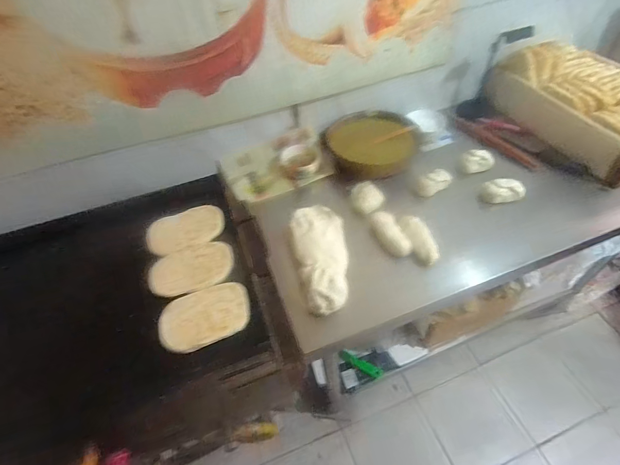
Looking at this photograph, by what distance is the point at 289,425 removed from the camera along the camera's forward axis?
4.340 feet

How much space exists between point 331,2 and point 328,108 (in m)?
0.29

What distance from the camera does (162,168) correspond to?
102.7 cm

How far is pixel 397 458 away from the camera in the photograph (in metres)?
1.28

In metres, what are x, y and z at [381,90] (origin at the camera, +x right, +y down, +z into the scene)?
(0.224, -0.447, 1.116)

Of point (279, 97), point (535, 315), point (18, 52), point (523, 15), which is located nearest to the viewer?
point (18, 52)

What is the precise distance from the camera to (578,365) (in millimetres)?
1513

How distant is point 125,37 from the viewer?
717 mm

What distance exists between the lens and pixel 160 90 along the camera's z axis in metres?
0.83

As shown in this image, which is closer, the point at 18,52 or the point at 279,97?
the point at 18,52

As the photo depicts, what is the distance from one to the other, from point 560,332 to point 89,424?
1.94 metres

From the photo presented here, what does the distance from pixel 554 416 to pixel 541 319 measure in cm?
44.0

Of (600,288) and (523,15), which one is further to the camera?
(600,288)

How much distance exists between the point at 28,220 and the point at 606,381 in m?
2.13

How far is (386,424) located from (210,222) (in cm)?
104.6

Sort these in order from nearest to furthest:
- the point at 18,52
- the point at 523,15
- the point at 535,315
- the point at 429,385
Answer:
the point at 18,52 < the point at 523,15 < the point at 429,385 < the point at 535,315

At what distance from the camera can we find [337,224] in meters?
0.83

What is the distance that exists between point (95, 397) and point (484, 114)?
5.438 ft

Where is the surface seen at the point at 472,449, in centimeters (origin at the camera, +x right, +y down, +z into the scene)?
(59.8, 80.0, 130.9)

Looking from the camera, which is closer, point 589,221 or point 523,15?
point 589,221

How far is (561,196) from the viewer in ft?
3.26

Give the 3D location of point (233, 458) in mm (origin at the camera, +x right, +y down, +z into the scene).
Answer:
(-277, 817, 1287)

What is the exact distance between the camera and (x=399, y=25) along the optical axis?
93.4cm
